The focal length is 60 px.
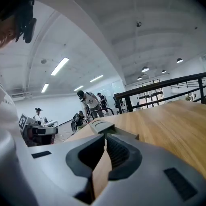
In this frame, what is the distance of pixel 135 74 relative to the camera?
5.409 meters

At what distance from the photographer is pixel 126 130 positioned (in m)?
0.359

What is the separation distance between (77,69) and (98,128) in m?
4.324

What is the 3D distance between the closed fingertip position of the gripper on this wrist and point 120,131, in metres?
0.251

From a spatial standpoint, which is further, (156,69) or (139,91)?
(156,69)

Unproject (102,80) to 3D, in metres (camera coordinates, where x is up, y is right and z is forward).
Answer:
(2.065, -0.067, 5.422)

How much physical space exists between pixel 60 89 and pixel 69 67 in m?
2.698

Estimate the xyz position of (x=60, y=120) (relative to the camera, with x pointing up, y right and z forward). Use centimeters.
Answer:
(-140.5, -346.3, 431.1)

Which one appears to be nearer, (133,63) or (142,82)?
(133,63)

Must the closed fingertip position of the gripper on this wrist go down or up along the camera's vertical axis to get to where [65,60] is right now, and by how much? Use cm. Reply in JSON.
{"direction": "up", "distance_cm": 156.5}

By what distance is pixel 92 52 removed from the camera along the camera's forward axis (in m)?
2.644

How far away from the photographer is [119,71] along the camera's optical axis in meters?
2.793

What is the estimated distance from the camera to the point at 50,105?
4.040 meters

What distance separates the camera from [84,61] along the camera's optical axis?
10.447 feet

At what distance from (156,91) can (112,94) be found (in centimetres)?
531.3

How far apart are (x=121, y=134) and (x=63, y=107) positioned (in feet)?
18.996

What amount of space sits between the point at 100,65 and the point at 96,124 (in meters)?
4.542

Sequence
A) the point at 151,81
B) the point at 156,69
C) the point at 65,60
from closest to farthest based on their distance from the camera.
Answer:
the point at 65,60, the point at 156,69, the point at 151,81

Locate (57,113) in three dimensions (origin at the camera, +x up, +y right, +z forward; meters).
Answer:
(-0.816, -3.709, 4.277)

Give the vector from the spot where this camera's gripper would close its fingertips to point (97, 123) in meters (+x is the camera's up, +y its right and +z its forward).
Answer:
(-0.104, -0.038, 0.344)

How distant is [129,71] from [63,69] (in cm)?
533.1

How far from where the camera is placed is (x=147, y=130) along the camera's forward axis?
0.277 metres

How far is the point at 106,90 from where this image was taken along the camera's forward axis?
5.391 metres

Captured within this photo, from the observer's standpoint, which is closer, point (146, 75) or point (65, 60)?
point (65, 60)

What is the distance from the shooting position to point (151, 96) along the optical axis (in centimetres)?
575.0

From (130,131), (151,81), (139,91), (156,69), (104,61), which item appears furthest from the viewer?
(151,81)

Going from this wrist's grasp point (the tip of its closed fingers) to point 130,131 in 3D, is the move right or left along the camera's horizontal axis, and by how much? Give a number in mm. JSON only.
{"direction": "right", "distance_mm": 169}
